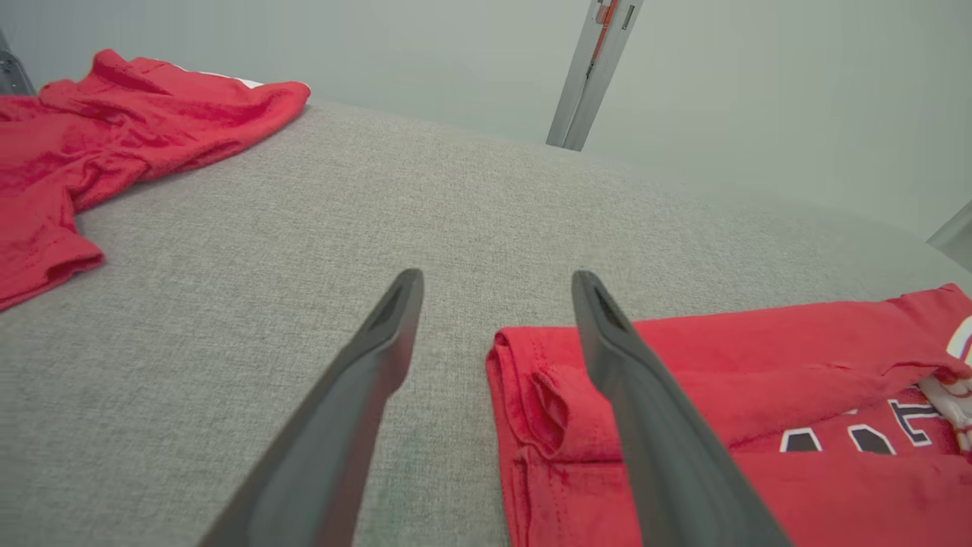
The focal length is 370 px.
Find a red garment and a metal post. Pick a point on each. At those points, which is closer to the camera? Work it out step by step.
Red garment: pixel (115, 128), depth ≈ 22.4 cm
Metal post: pixel (593, 75), depth ≈ 64.0 cm
Compare the depths: 22.4 < 64.0
Answer: red garment
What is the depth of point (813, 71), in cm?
62.8
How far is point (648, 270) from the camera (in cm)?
25.4
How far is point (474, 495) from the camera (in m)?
0.139
